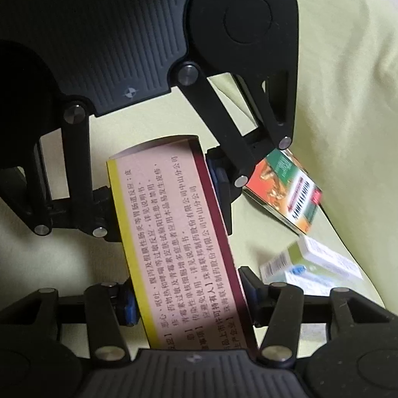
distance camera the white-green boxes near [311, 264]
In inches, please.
Depth: 9.6 inches.
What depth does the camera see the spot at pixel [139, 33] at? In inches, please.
The spot at pixel [139, 33] sits about 2.6 inches away.
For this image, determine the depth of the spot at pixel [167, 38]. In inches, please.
The spot at pixel [167, 38] sits about 2.7 inches away.
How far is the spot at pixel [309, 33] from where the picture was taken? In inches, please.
Around 18.6 inches.
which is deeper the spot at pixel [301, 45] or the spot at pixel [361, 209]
I'd go with the spot at pixel [361, 209].
